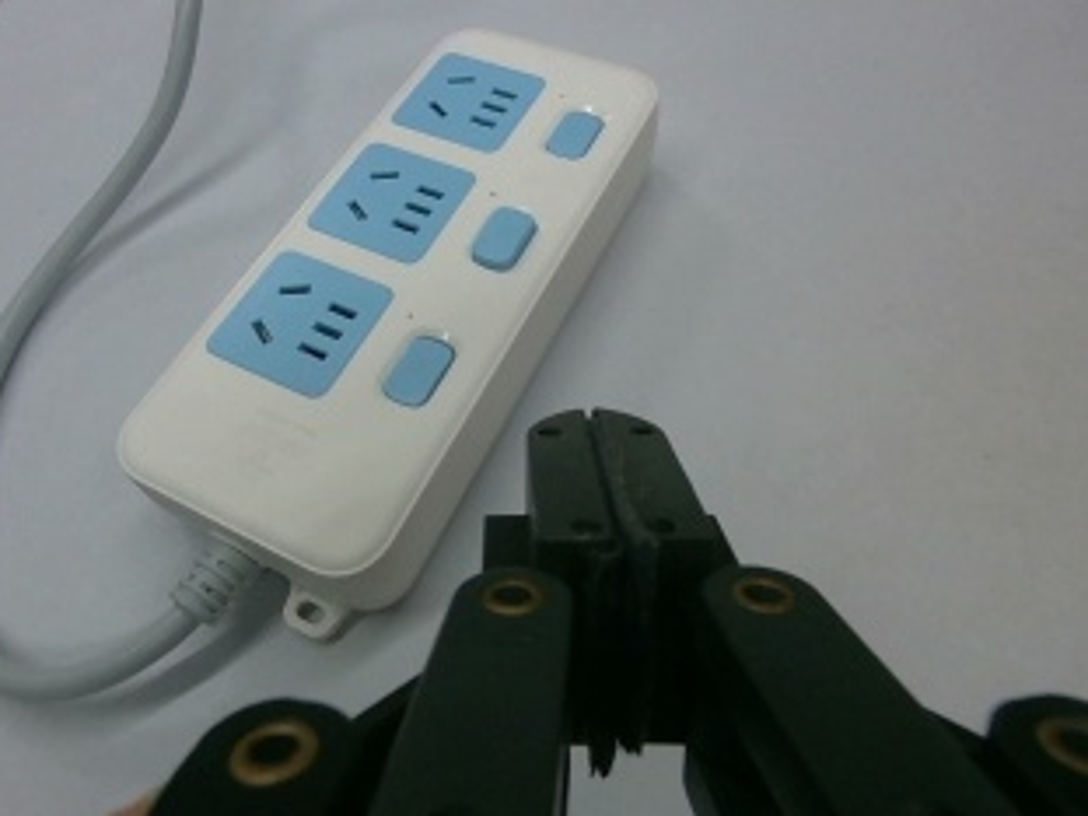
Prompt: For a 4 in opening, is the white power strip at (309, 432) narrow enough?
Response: yep

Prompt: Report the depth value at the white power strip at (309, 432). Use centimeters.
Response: The depth is 16.6 cm.

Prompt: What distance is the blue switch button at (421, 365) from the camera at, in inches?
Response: Close to 6.8 in.

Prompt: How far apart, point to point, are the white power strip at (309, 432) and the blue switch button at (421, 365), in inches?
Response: Estimated: 1.1 in.

